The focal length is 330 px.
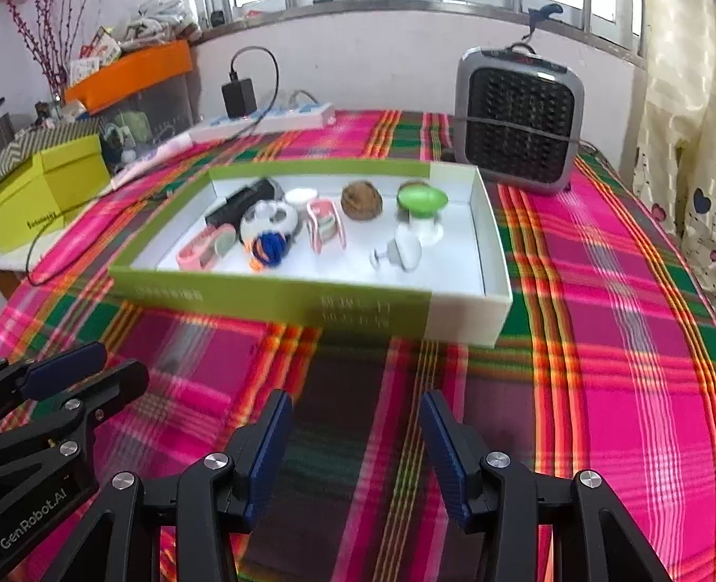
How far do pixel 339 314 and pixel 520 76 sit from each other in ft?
0.798

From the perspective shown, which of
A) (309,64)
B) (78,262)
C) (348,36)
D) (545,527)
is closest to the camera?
(545,527)

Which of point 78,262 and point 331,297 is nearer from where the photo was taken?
point 331,297

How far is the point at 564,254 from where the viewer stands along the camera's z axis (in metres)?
0.209

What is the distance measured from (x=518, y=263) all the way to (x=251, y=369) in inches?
7.05

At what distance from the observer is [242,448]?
3.11 inches

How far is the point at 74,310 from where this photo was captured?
0.660 feet

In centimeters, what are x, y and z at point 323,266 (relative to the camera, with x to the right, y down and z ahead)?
(-2.2, -1.6, 20.8)

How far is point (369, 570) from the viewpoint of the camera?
3.47 inches

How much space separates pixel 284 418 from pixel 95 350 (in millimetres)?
123

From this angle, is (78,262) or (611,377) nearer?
(611,377)

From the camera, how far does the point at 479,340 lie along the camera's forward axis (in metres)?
0.156

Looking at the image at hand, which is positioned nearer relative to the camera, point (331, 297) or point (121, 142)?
point (331, 297)

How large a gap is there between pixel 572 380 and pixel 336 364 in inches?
4.89

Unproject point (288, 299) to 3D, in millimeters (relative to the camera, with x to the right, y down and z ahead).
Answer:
(-34, 4, 156)

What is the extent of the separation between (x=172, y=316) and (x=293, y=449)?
12.1 cm

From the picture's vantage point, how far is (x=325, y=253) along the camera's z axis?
217 mm

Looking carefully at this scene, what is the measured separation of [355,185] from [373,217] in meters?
0.027

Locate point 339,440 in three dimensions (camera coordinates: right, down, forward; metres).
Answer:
(-0.008, 0.064, 0.129)

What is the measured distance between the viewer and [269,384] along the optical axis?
150 mm

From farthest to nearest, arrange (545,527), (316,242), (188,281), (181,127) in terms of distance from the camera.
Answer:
(181,127) > (316,242) > (188,281) > (545,527)

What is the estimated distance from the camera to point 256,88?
56.4 cm

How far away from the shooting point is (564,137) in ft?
0.710
